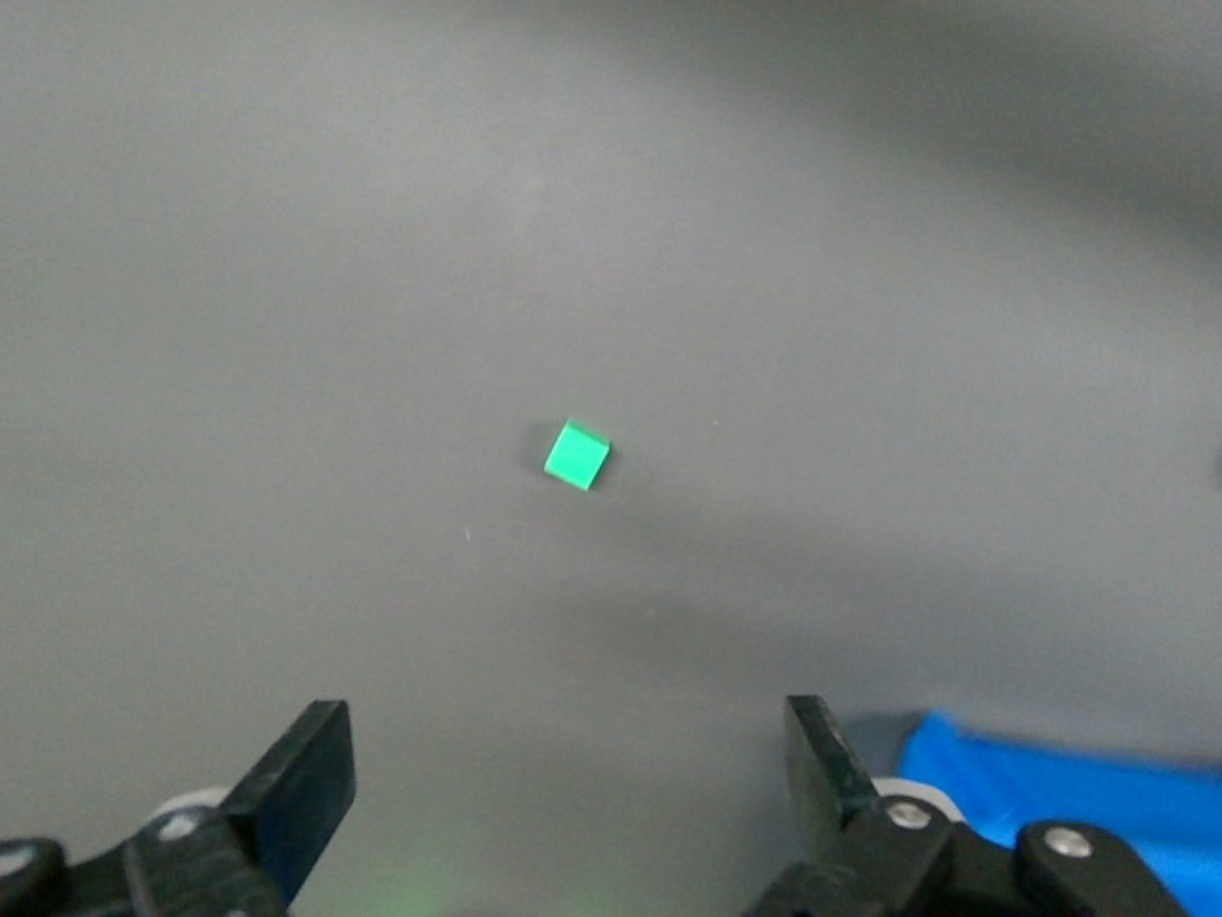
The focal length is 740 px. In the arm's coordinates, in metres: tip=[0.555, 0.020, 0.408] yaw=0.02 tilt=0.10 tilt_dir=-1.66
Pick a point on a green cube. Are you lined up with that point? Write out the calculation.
Green cube: at (577, 455)
Going straight down, the gripper lands at: (609, 445)
Error right in the picture ≈ -0.024 m
Error up in the picture ≈ -0.006 m
Picture right, in the arm's axes = (cos(yaw), sin(yaw)) = (cos(0.02), sin(0.02)) = (1.000, 0.020)
Picture up, in the arm's axes = (-sin(yaw), cos(yaw)) = (-0.020, 1.000)
Move = error right × picture right + error up × picture up = -0.024 × (1.000, 0.020) + (-0.006) × (-0.020, 1.000) = (-0.024, -0.006) m
Goal = tip + move = (0.555, 0.020) + (-0.024, -0.006) = (0.531, 0.014) m
Length of the move = √((-0.024)² + (-0.006)²) = 0.025 m
Lined up (within 0.02 m)? 0.025 ≥ 0.02, so no
